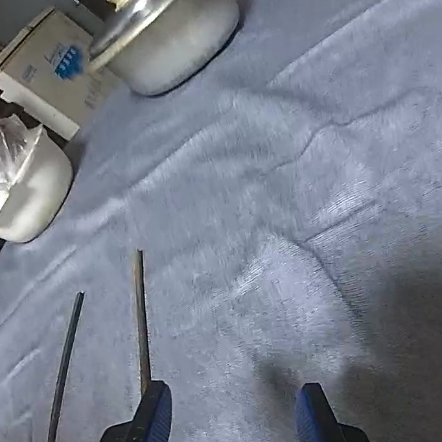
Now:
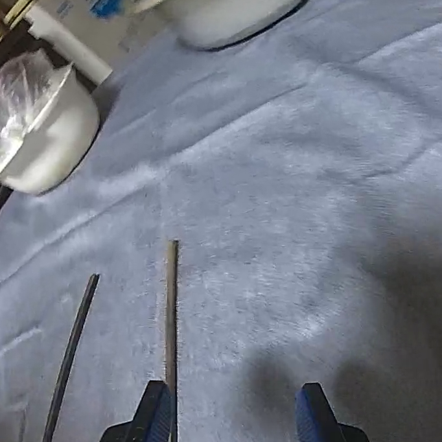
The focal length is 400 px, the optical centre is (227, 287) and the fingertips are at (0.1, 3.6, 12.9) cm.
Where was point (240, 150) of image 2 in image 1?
[184, 170]
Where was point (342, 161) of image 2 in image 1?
[256, 161]
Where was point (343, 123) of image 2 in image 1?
[257, 133]
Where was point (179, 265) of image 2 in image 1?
[144, 268]
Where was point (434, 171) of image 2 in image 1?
[322, 151]
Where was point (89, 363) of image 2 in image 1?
[81, 364]
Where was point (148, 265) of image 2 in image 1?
[121, 274]
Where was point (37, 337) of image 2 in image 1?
[37, 357]
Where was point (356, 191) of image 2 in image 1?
[266, 180]
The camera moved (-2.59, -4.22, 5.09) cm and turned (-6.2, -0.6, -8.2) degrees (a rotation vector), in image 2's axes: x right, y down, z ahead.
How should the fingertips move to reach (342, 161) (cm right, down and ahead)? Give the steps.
In image 1: (256, 161)
Lens distortion: too large to triangulate
Estimated depth ≈ 20.5 cm
Right of the camera ≈ 6.3 cm
Down from the camera ≈ -7.0 cm
From the fingertips = (right, down, depth) - fingertips = (6.3, -7.0, 20.5) - (0.1, 3.6, 12.9) = (6.2, -10.6, 7.6) cm
Between the fingers? no
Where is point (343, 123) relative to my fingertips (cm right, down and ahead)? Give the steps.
In image 1: (257, 133)
Lens distortion: too large to triangulate
Estimated depth ≈ 21.6 cm
Right of the camera ≈ 6.9 cm
Down from the camera ≈ -9.8 cm
From the fingertips = (right, down, depth) - fingertips = (6.9, -9.8, 21.6) - (0.1, 3.6, 12.9) = (6.8, -13.4, 8.7) cm
Between the fingers? no
